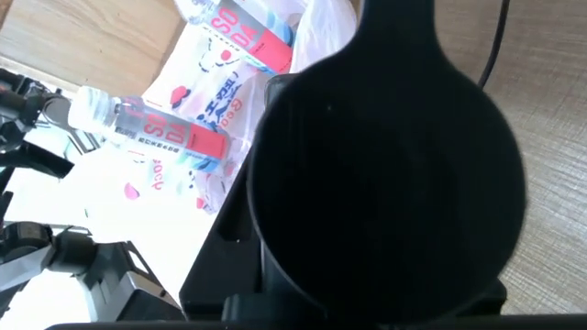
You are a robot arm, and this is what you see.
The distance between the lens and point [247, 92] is 425 millimetres.
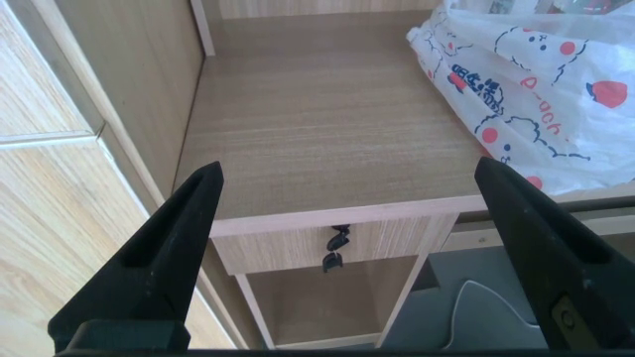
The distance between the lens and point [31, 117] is 211 millimetres.
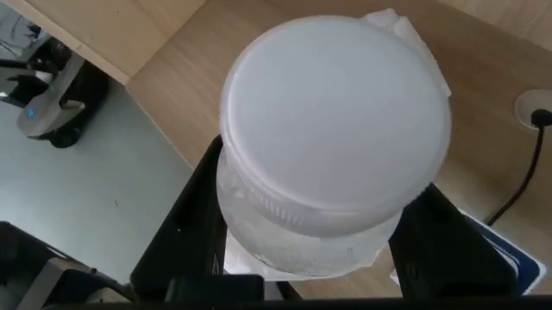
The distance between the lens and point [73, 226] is 1440 millimetres.
